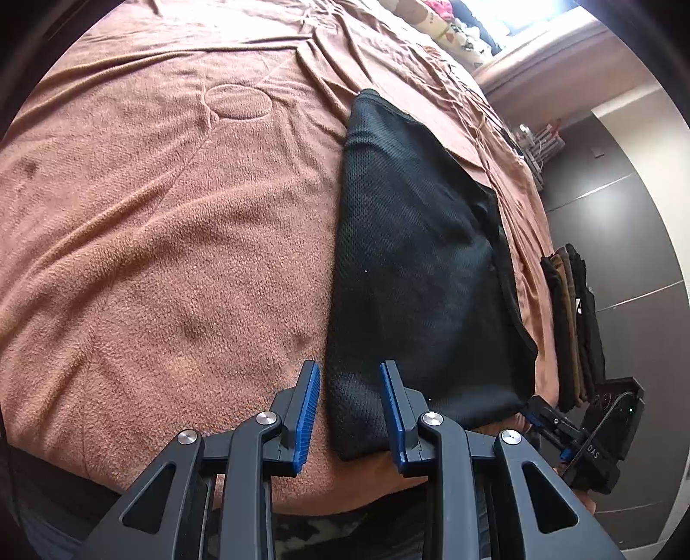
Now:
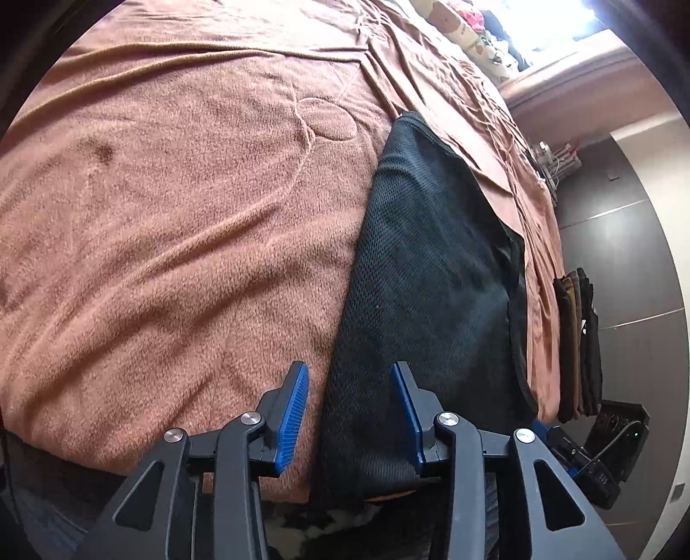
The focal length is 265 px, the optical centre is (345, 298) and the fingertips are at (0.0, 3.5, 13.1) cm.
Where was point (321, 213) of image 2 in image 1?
[210, 190]
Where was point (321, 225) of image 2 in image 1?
[204, 201]
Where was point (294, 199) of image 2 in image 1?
[181, 181]
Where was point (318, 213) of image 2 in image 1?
[206, 191]
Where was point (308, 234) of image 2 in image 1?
[184, 211]
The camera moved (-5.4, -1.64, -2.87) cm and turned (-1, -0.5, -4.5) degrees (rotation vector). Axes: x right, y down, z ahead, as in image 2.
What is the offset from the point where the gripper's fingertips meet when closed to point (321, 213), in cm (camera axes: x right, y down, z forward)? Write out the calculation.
In image 1: (210, 190)
Lens distortion: too large to triangulate
Depth by eye ≈ 15.1 cm
Right of the camera ≈ -1.4 cm
Down from the camera ≈ -5.1 cm
Offset = (right, down, depth) − fingertips = (-1.4, -5.1, 15.1) − (0.0, 3.5, 13.1) = (-1.4, -8.6, 2.0) cm
Between the fingers? no
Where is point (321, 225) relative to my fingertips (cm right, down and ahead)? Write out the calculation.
In image 1: (204, 201)
Lens distortion: too large to triangulate
Depth by eye ≈ 14.6 cm
Right of the camera ≈ -1.4 cm
Down from the camera ≈ -4.2 cm
Offset = (right, down, depth) − fingertips = (-1.4, -4.2, 14.6) − (0.0, 3.5, 13.1) = (-1.4, -7.7, 1.5) cm
Between the fingers? no
